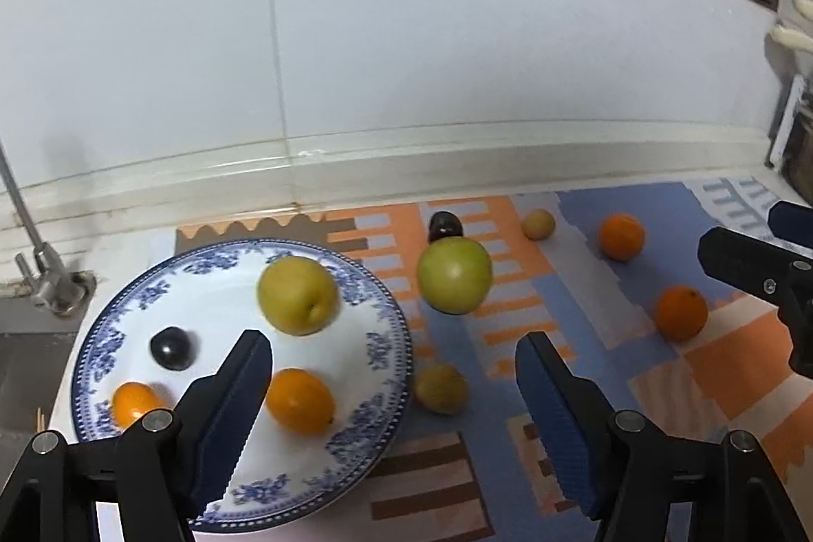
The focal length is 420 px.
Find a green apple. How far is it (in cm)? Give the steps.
Location: (454, 275)
Edges: (454, 236), (454, 315)
Apparent size = 315 − 236 = 79 px
Actual size ≈ 4.9 cm
Distance from the camera = focal length × actual size ÷ apparent size = 420 × 4.9 ÷ 79 = 26.1 cm
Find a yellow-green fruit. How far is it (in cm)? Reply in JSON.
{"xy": [297, 296], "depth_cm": 23.1}
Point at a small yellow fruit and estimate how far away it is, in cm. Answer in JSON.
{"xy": [439, 387], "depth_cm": 20.3}
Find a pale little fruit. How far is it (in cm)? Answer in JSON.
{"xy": [538, 225], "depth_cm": 32.7}
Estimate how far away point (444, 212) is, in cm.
32.5
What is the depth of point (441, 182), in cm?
39.1
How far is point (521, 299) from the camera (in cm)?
28.2
